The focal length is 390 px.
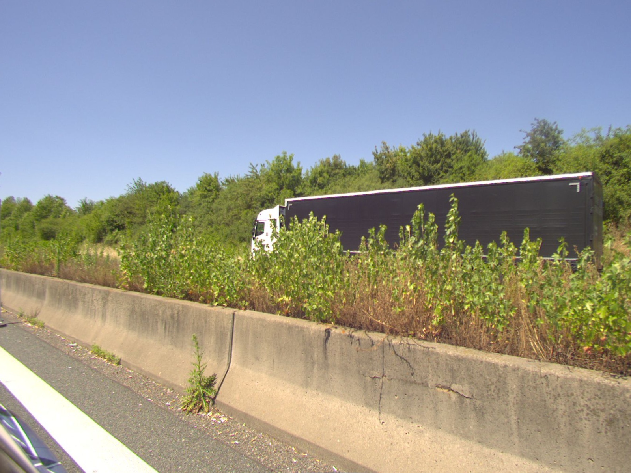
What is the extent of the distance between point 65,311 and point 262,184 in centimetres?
3846

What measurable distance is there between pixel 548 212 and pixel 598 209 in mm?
1310

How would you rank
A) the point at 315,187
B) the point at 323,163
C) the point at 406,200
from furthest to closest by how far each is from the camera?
the point at 323,163 → the point at 315,187 → the point at 406,200

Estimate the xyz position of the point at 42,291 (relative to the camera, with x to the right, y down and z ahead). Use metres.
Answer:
(-5.22, 1.02, 7.80)

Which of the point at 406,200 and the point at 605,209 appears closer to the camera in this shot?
the point at 605,209

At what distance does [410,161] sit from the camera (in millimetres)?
32127

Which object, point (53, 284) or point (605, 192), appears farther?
point (605, 192)

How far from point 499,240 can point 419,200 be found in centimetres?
65

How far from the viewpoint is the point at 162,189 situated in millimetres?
63653

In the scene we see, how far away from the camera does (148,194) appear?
205 feet

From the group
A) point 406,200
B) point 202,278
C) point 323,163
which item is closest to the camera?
point 202,278

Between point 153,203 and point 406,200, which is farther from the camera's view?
point 153,203

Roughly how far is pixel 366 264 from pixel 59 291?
19.4 feet

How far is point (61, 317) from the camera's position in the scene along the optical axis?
22.6 ft

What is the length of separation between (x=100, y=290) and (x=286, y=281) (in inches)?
110

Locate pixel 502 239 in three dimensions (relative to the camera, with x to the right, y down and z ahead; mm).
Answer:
(1389, 17, 2864)

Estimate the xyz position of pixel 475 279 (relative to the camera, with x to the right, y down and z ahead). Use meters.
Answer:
(1.17, 0.30, 2.83)

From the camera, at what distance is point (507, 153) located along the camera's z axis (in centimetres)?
2686

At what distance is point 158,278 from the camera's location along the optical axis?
497 cm

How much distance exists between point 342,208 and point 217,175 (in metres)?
38.4

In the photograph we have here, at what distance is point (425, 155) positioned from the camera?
30.6m

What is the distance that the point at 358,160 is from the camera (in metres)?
48.4

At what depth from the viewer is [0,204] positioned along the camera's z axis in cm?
1988
